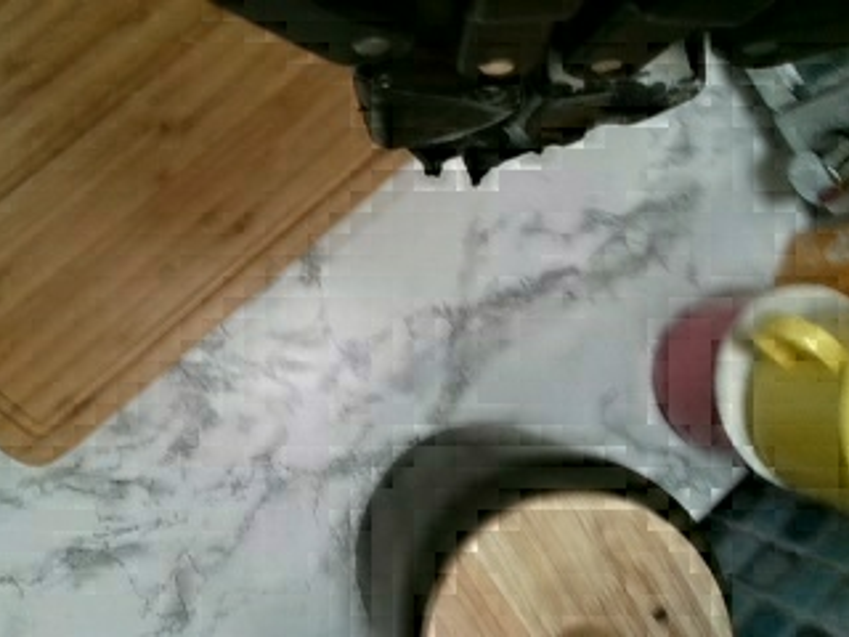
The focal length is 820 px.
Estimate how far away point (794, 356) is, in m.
0.421
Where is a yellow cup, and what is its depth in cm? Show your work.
Pixel: (807, 364)
Endpoints: (805, 319), (805, 492)
Apparent size = 492 - 319 = 173 px
Real size ≈ 9.1 cm
Distance from the camera = focal length · real size / apparent size = 820 · 9.1 / 173 = 43.1 cm
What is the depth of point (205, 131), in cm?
49.4
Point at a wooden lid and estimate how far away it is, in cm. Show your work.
Pixel: (577, 566)
Endpoints: (449, 564), (707, 564)
Apparent size = 707 - 449 = 258 px
Real size ≈ 11.9 cm
Distance from the camera = focal length · real size / apparent size = 820 · 11.9 / 258 = 37.8 cm
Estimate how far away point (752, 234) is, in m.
0.548
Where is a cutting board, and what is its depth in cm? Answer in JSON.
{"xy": [51, 171], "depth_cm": 48.4}
